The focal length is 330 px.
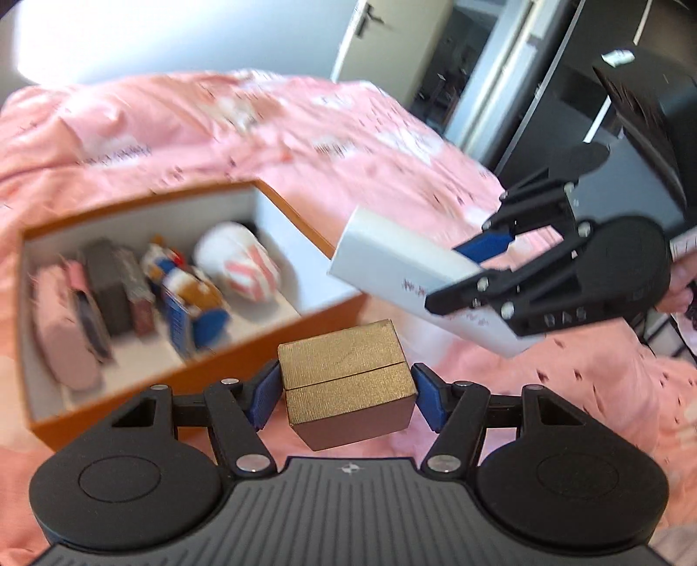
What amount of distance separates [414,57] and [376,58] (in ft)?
1.18

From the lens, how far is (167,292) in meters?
0.28

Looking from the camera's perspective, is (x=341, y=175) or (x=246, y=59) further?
(x=246, y=59)

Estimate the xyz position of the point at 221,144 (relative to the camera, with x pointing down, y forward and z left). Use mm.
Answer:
(-288, 545, 252)

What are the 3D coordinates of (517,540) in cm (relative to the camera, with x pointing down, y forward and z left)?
(4.2, 3.8, -2.8)

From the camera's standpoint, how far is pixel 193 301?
281 millimetres

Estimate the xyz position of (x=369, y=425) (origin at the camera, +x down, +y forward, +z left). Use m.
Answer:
(0.056, 0.132, -0.007)

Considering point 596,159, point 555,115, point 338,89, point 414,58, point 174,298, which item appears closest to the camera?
point 596,159

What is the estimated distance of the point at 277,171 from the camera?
457 mm

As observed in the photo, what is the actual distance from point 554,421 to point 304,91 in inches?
48.65

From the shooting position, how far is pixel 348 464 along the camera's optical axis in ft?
0.20

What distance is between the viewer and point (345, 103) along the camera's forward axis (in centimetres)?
102.7

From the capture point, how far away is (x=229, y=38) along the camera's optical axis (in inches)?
50.51

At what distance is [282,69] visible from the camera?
1.60 m

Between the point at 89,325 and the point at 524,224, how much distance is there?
35.3 cm

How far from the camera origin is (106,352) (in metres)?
0.23

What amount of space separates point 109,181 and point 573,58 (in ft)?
7.08

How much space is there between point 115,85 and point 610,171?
0.79 m

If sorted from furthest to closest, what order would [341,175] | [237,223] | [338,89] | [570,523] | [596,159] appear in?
[338,89] → [341,175] → [237,223] → [596,159] → [570,523]

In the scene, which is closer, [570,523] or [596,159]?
[570,523]

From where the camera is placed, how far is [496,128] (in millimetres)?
1712

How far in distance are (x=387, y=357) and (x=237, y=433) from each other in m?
0.07
